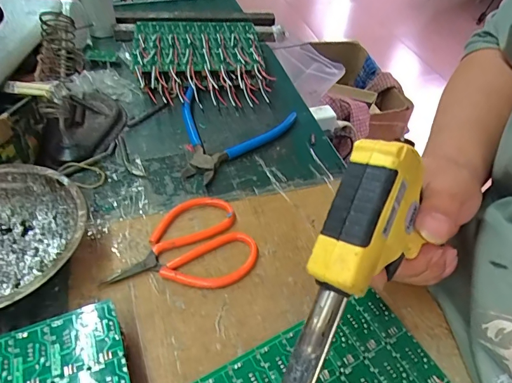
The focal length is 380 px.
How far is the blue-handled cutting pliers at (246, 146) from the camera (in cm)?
41.8
